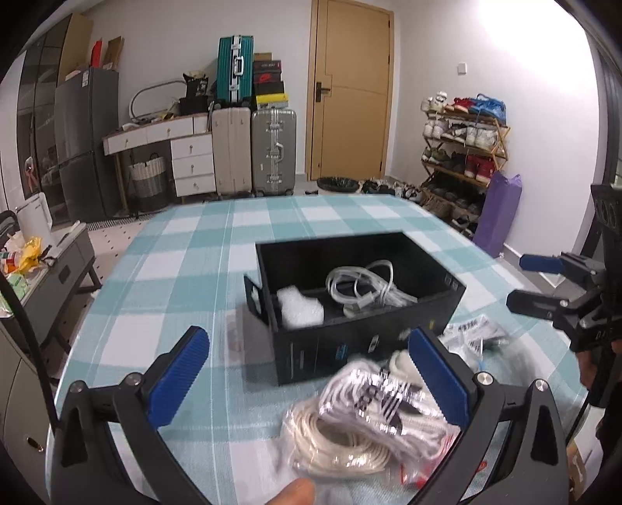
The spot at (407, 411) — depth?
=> Close to 121 millimetres.
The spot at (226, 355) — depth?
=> Close to 202 millimetres.
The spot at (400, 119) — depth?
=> Close to 2102 millimetres.
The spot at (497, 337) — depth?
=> Close to 194 millimetres.
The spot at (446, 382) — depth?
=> Close to 67 millimetres.
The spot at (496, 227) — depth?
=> Close to 1083 millimetres.
